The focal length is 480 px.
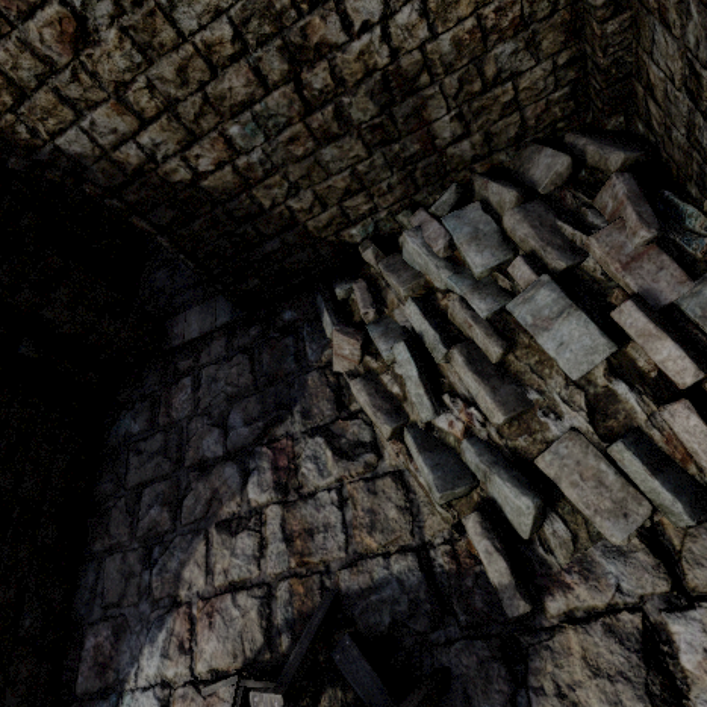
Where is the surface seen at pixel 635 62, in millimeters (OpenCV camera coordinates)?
(2783, -2881, 4671)

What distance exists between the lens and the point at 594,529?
4.38 metres

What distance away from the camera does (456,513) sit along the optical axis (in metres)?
4.97

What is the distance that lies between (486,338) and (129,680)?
5.93m

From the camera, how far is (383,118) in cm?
531

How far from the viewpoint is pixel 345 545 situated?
5474 millimetres

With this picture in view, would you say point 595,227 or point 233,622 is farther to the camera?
point 233,622

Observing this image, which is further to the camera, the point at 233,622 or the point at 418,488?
the point at 233,622

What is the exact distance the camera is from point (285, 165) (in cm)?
570

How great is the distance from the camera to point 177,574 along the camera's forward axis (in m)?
6.41

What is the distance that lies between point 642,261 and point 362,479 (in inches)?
144

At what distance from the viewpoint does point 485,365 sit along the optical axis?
15.7ft

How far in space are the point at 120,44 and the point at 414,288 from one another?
3817mm

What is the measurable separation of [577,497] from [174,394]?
6140 millimetres

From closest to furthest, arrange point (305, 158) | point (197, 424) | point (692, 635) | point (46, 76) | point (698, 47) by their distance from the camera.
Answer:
point (698, 47), point (692, 635), point (46, 76), point (305, 158), point (197, 424)

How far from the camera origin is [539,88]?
17.1 feet

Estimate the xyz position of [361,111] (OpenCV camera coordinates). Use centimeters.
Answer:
(8, -267, 521)

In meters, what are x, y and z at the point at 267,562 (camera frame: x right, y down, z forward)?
(-1.02, 2.46, 5.86)

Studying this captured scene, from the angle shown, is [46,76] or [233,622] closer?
[46,76]

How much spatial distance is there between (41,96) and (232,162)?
6.31 ft

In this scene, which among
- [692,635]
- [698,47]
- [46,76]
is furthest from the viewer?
[46,76]

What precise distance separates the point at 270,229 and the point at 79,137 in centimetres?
239

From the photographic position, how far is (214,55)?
4.57m
